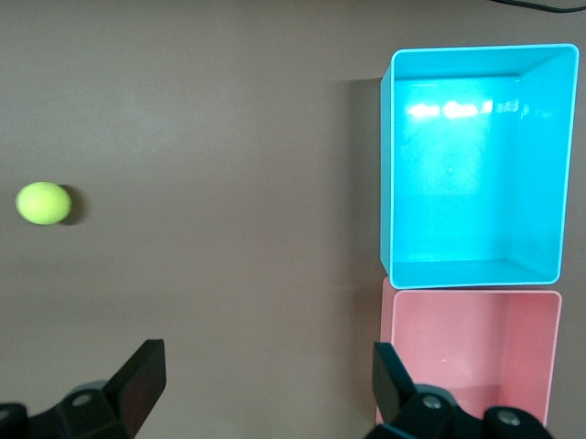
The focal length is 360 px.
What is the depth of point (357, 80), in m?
0.549
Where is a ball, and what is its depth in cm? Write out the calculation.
Pixel: (43, 203)
Opposite edges: (43, 182), (43, 224)
Apparent size = 224 - 182 = 42 px
True size ≈ 6.5 cm
Distance from the camera = focal length * true size / apparent size = 360 * 6.5 / 42 = 55.7 cm
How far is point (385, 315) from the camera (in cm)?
57.4
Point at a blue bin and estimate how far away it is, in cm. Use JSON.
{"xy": [477, 119], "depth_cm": 55.6}
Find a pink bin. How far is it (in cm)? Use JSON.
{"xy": [481, 345], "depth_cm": 61.1}
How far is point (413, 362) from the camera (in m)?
0.617
